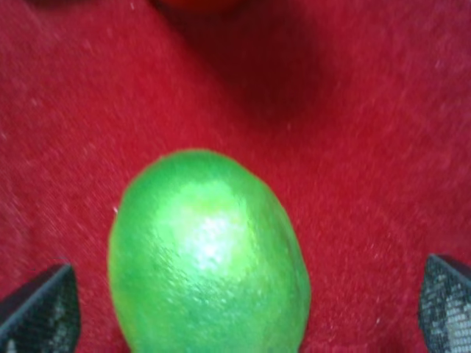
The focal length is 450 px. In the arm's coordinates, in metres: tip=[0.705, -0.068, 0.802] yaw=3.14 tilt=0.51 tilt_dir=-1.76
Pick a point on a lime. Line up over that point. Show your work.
Lime: at (210, 257)
Going straight down, the gripper lands at: (243, 286)
Error right in the image ≈ -0.009 m
Error up in the image ≈ 0.008 m
Image right, in the arm's axes = (cos(yaw), sin(yaw)) = (cos(3.14), sin(3.14)) = (-1.000, 0.002)
Image up, in the arm's axes = (-sin(yaw), cos(yaw)) = (-0.002, -1.000)
Move = error right * image right + error up * image up = -0.009 * (-1.000, 0.002) + 0.008 * (-0.002, -1.000) = (0.009, -0.008) m
Goal = tip + move = (0.705, -0.068) + (0.009, -0.008) = (0.714, -0.076) m
Length of the move = sqrt(0.009^2 + (-0.008)^2) = 0.012 m
Already lined up (within 0.02 m)? 0.012 < 0.02, so yes
